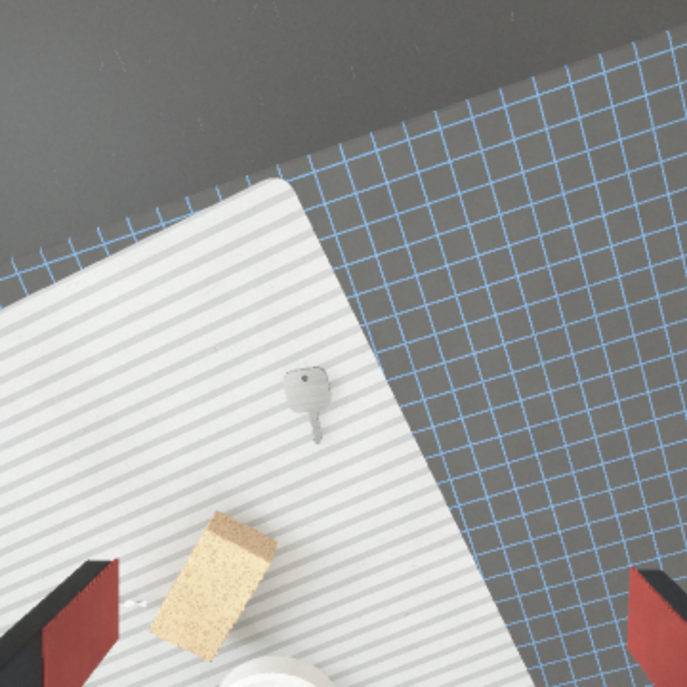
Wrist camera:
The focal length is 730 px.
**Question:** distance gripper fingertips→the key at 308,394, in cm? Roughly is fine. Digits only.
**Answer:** 30

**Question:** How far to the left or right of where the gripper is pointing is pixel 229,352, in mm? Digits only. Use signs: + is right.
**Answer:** -88

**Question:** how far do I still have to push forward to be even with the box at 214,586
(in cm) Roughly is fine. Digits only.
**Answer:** 30

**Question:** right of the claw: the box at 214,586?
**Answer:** no

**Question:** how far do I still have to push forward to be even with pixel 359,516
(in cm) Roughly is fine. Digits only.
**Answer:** 31

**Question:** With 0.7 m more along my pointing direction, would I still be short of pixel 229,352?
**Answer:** no

